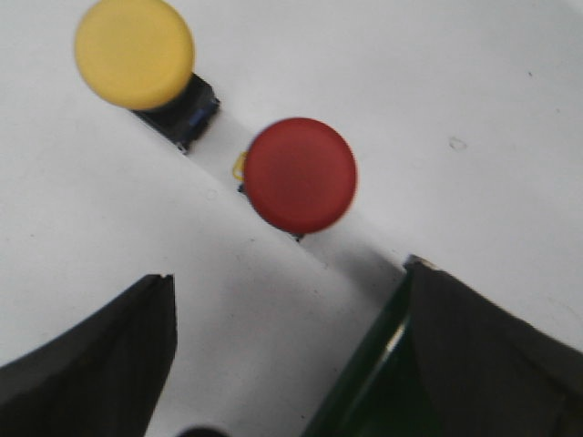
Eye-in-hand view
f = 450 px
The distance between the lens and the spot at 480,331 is 8.8 cm.
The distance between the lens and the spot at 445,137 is 23.3 cm.
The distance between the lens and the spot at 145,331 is 9.7 cm.
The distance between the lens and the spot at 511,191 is 23.3 cm.
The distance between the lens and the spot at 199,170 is 22.0 cm.
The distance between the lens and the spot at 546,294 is 22.9 cm.
